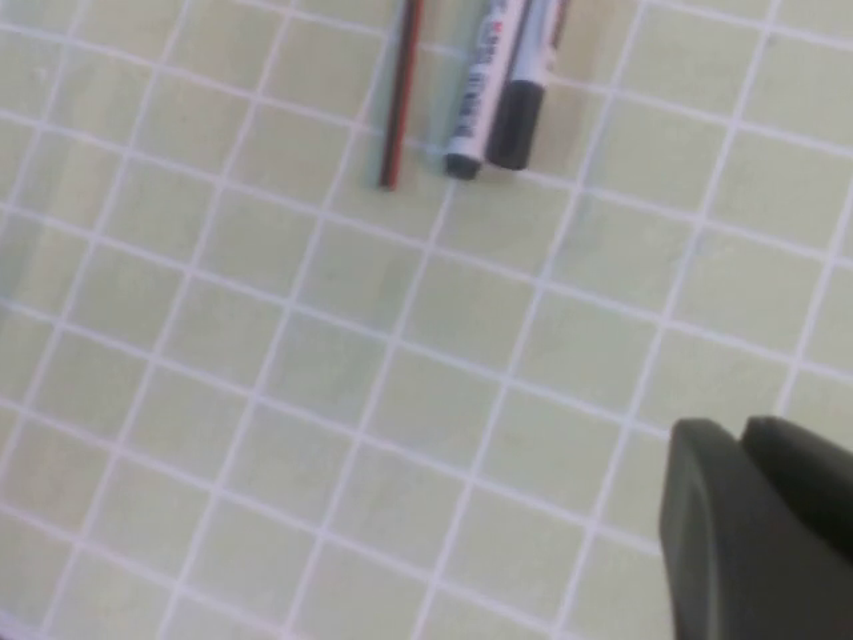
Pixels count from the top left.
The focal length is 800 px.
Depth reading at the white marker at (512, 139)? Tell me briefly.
It's about 12.4 inches away.
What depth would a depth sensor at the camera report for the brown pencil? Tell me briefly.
The brown pencil sits about 13.3 inches away.
